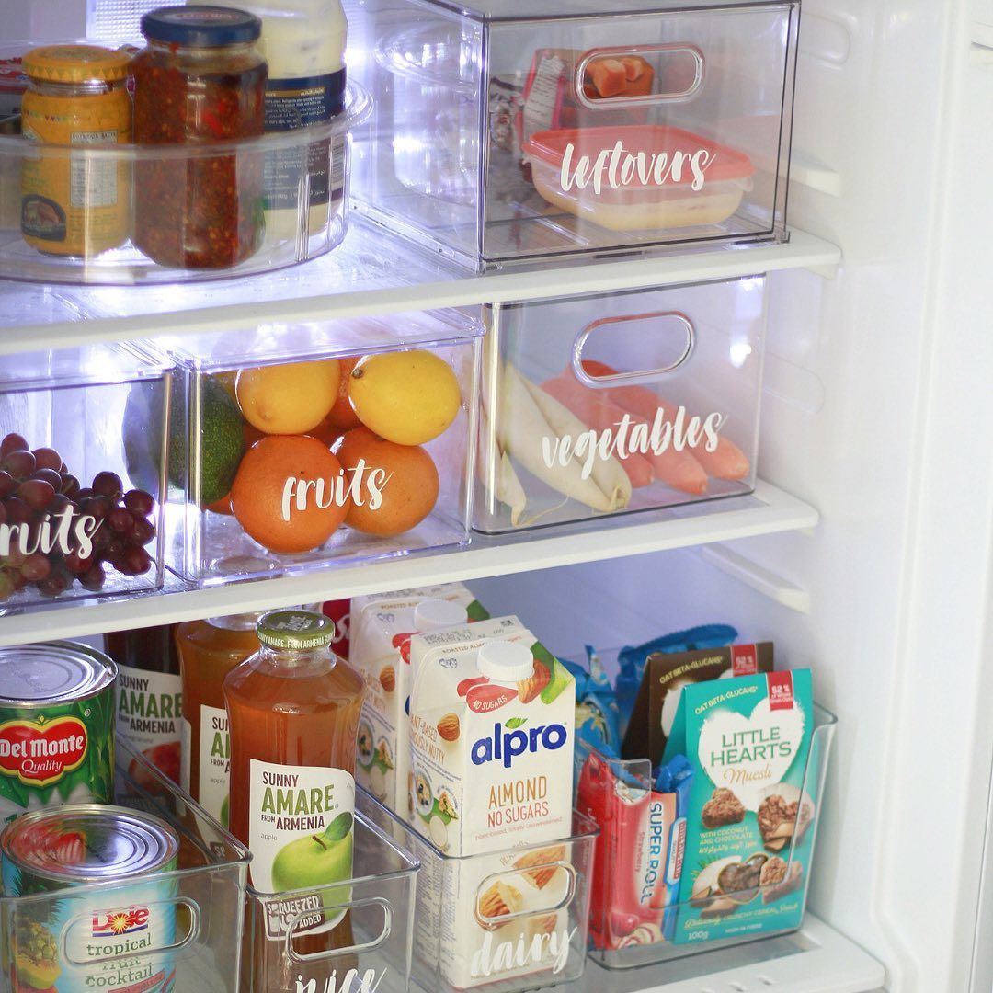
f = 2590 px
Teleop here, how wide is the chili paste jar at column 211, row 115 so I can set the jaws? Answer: 0.07 meters
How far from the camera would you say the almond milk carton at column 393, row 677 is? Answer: 1.58 meters
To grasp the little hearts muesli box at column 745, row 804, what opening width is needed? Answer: 0.08 meters
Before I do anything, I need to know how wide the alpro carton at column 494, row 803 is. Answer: 0.09 meters
